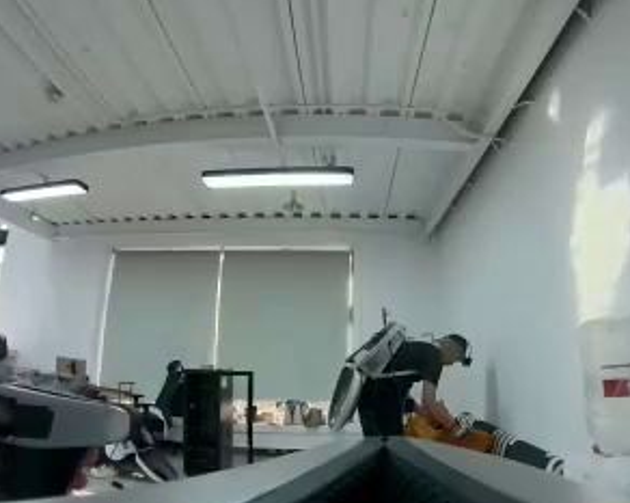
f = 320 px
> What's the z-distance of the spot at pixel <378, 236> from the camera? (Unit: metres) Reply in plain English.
It's roughly 4.02 m from the lens.
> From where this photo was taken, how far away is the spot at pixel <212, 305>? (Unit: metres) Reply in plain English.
Approximately 4.09 m.
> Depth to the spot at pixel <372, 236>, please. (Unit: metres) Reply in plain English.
Maybe 4.02 m.
